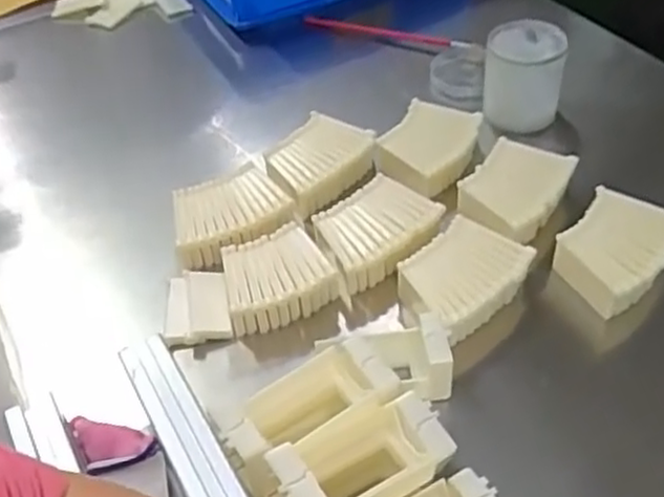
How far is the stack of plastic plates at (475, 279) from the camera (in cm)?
64.8
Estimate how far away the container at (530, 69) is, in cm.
82.0
